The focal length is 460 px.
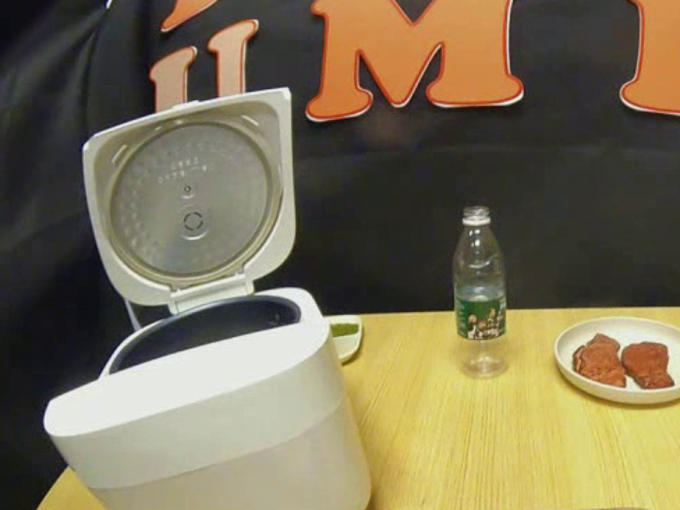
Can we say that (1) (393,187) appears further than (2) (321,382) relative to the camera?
Yes

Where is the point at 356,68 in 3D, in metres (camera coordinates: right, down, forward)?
(-0.011, -0.361, 0.718)

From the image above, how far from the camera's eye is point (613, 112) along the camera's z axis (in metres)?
0.59

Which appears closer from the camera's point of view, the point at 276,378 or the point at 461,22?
the point at 276,378

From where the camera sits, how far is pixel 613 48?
561 millimetres

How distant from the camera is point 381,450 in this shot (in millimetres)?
416

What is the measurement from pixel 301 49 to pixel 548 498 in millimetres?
838

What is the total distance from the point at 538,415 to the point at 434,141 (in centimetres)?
51.5

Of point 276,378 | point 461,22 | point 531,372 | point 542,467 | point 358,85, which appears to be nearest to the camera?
point 276,378

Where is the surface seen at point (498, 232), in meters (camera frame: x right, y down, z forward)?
(0.262, -0.047, 0.720)

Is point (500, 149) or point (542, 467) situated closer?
point (542, 467)

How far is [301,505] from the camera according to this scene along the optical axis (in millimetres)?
276

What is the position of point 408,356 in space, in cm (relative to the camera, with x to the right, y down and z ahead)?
(9.8, 16.4, 62.3)

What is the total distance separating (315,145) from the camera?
0.79 meters

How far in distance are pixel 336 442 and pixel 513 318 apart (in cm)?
48.4

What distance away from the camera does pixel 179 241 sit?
1.591 ft

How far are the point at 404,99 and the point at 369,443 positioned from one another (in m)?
0.58

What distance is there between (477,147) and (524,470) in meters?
0.56

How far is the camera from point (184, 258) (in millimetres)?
493

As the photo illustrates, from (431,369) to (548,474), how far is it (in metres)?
0.26

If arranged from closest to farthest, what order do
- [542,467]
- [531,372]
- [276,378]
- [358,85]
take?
[276,378] → [542,467] → [531,372] → [358,85]

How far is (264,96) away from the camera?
43.8 centimetres

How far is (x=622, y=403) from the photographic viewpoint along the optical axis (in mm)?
382
